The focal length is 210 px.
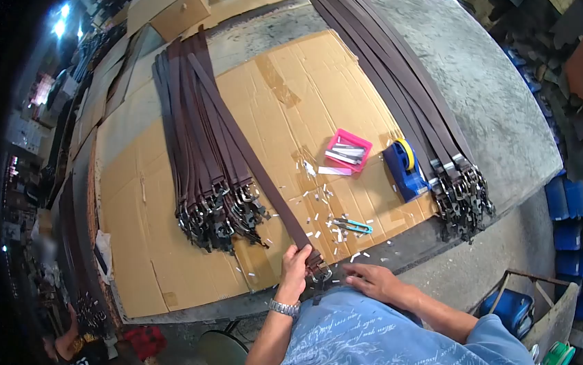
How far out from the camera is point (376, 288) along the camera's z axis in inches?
13.77

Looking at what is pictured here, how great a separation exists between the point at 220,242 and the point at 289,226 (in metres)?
0.22

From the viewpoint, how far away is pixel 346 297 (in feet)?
1.25

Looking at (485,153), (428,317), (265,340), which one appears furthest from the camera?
(485,153)

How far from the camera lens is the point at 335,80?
615mm

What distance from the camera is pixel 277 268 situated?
0.54m

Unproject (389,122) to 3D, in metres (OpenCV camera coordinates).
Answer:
(0.278, -0.179, 0.553)

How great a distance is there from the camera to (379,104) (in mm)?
571

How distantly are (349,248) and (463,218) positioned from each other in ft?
1.13

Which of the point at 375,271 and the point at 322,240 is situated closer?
the point at 375,271

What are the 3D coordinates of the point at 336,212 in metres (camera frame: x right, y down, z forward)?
(0.118, 0.078, 0.541)

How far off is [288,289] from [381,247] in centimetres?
27.4

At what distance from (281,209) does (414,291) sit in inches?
15.34

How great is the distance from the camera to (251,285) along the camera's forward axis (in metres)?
0.54

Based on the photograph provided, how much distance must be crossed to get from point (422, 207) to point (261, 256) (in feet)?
1.51

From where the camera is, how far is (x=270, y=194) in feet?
1.93

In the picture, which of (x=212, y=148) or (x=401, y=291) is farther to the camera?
(x=212, y=148)

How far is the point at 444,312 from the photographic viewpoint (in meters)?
0.26

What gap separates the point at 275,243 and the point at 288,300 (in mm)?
183

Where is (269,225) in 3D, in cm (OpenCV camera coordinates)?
(-6.0, 11.6, 56.9)

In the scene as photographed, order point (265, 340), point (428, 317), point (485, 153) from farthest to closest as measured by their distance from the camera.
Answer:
point (485, 153) → point (265, 340) → point (428, 317)

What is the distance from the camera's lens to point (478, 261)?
3.161ft

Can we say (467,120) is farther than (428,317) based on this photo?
Yes
